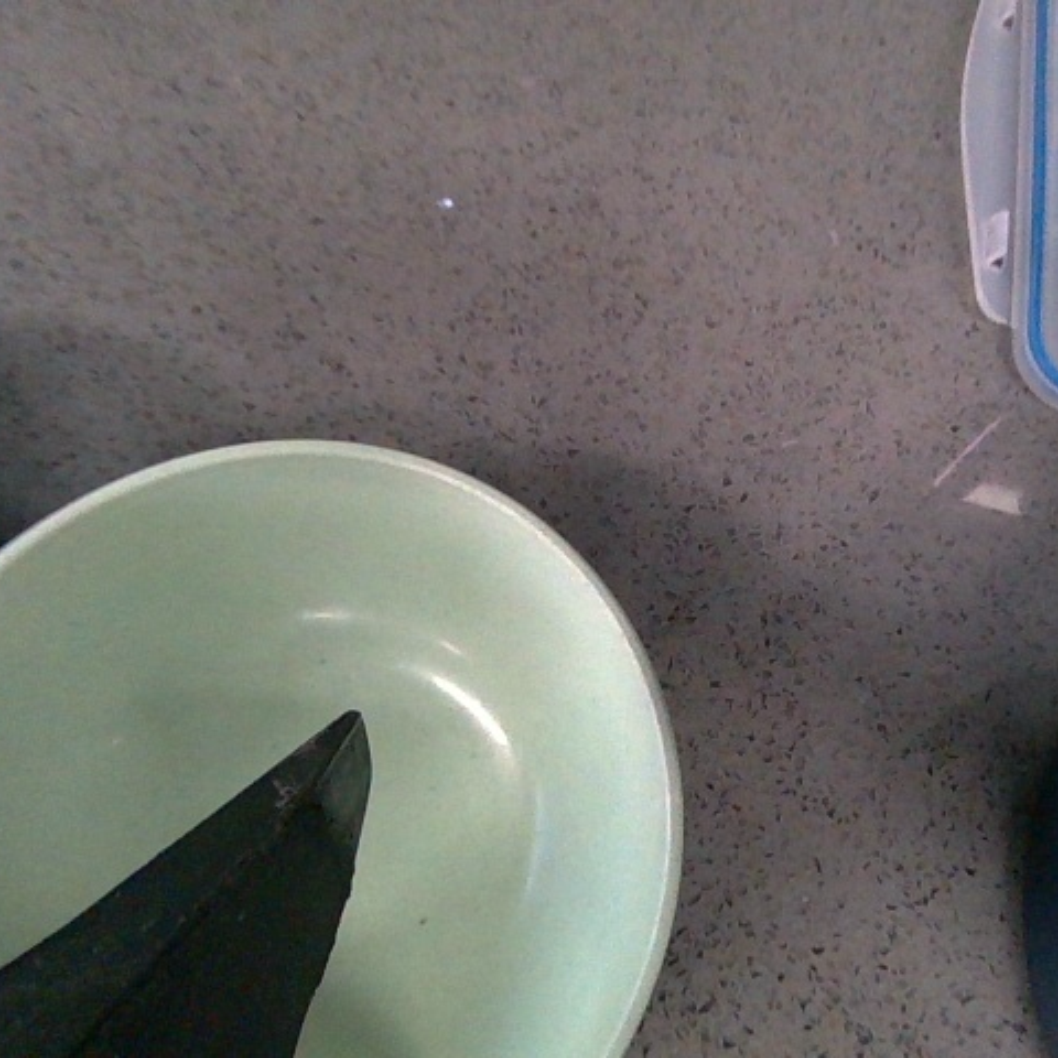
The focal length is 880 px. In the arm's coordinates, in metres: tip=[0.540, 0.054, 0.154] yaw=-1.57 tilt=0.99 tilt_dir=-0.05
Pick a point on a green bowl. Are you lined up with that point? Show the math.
Green bowl: pixel (173, 629)
Where the gripper would land, going straight down: (663, 809)
Error right in the picture ≈ -0.095 m
Error up in the picture ≈ 0.035 m
Picture right, in the arm's axes = (cos(yaw), sin(yaw)) = (cos(-1.57), sin(-1.57)) = (0.001, -1.000)
Picture up, in the arm's axes = (-sin(yaw), cos(yaw)) = (1.000, 0.001)
Move = error right · picture right + error up · picture up = -0.095 · (0.001, -1.000) + 0.035 · (1.000, 0.001) = (0.035, 0.095) m
Target = tip + move = (0.540, 0.054) + (0.035, 0.095) = (0.575, 0.149) m
Distance to move = √(0.035² + 0.095²) = 0.101 m
Lined up (within 0.02 m)? 0.101 ≥ 0.02, so no
